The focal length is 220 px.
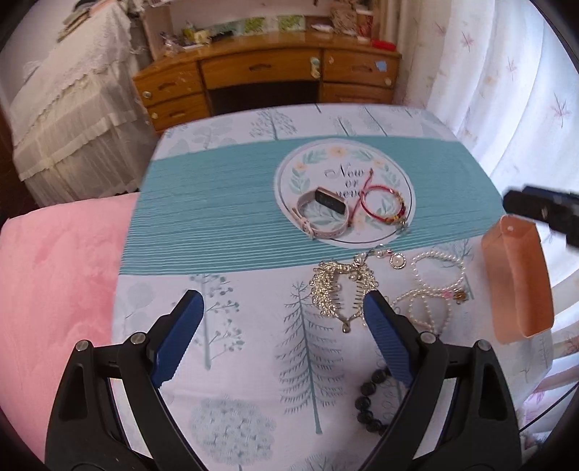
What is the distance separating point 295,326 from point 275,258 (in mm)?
78

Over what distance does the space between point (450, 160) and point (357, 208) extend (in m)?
0.258

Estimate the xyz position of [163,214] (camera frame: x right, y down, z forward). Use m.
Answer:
(-0.174, -0.019, 0.290)

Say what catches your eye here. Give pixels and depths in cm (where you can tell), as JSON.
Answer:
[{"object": "pale watch", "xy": [322, 213], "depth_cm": 27.4}, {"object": "gold comb", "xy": [338, 290], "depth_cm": 21.9}, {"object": "tree-print tablecloth", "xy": [253, 347], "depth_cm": 19.3}, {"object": "pink blanket", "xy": [54, 290]}, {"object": "red cord bracelet", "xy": [383, 204]}]

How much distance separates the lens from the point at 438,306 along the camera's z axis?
7.72 inches

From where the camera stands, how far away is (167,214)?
0.289 metres

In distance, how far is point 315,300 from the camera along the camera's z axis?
216mm

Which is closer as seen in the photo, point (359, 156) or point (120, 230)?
point (359, 156)

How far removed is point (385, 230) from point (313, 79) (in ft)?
2.646

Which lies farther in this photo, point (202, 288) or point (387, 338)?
point (202, 288)

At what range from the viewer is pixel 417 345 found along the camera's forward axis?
0.065 metres

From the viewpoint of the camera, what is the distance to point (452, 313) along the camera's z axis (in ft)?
0.617

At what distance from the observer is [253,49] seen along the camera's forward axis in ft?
2.159

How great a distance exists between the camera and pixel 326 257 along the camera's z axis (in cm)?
24.2

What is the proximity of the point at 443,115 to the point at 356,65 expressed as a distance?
0.411m

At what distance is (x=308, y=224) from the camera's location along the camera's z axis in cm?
26.3

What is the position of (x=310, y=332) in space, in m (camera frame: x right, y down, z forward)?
(0.026, 0.102, 0.199)

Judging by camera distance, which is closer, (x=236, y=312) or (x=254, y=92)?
(x=236, y=312)
